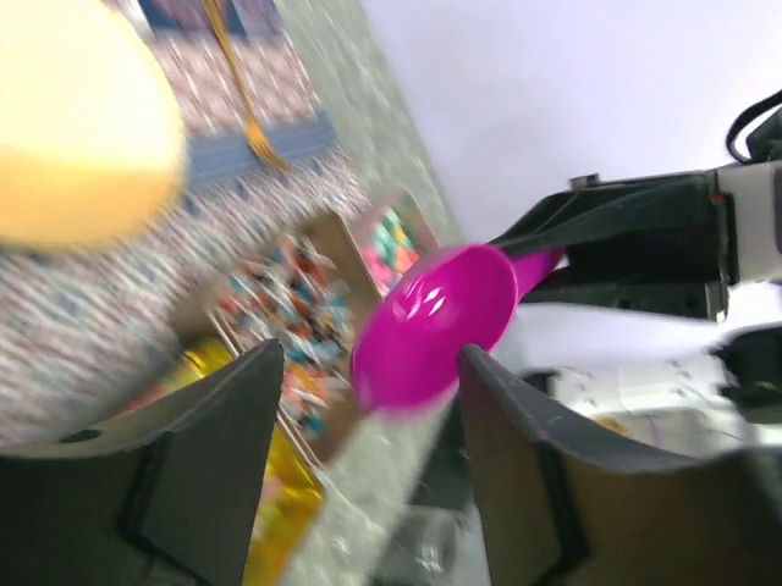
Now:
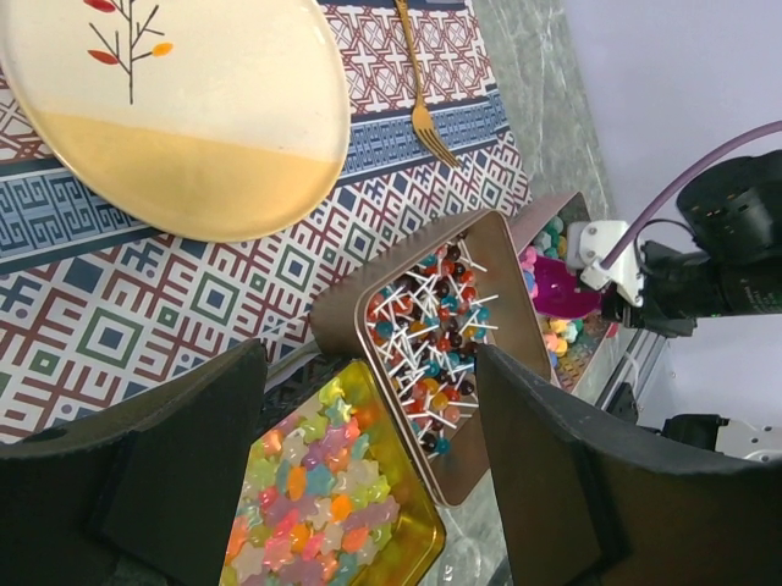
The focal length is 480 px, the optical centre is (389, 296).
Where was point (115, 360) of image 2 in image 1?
out of view
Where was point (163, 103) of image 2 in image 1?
out of view
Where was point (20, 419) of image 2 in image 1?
out of view
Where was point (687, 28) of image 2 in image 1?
[476, 55]
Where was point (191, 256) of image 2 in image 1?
[38, 268]
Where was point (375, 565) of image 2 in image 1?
[268, 541]
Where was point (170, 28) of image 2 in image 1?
out of view
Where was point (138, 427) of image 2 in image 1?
on the gripper
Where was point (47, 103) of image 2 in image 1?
out of view
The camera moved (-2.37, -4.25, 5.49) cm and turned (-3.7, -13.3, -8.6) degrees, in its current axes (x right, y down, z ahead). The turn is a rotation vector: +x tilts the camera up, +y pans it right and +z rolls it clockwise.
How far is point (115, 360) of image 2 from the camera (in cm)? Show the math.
Same point in image 1: out of view, so can't triangulate
Estimated depth ~ 25.4 cm
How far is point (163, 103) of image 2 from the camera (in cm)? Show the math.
Same point in image 1: out of view, so can't triangulate
Estimated depth ~ 27.0 cm
